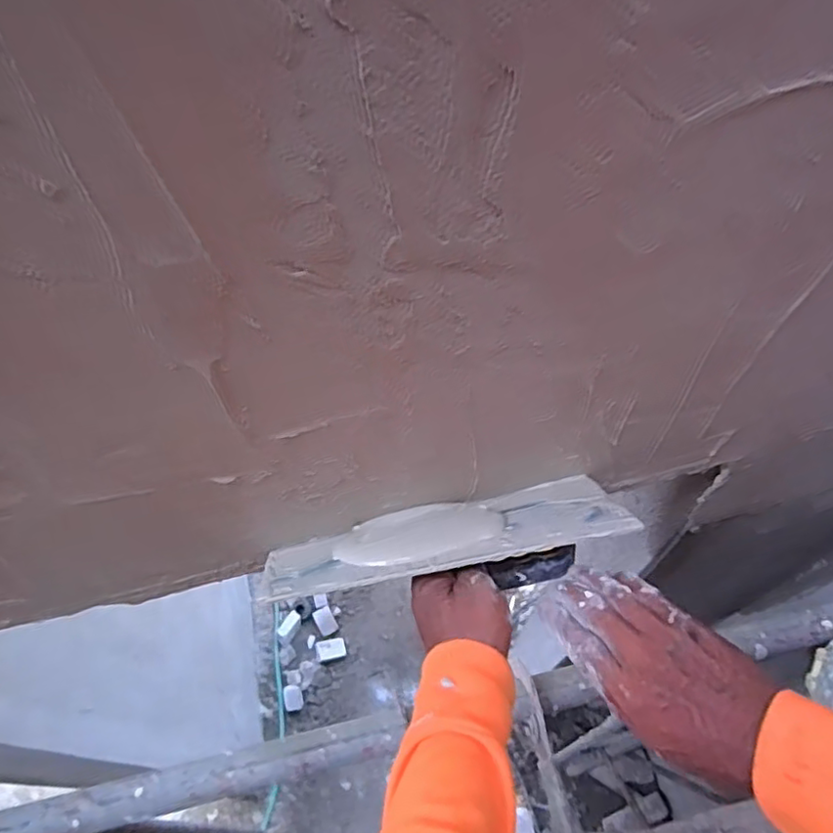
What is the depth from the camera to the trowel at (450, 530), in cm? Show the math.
Edge pixels: (263, 572), (618, 503)
Physical size parallel to the image plane ≈ 28.7 cm
Apparent size = √((618 - 263)² + (572 - 503)²) = 362 px
Focal length ≈ 600 px
Depth = focal length × physical size / apparent size = 600 × 28.7 / 362 = 47.6 cm
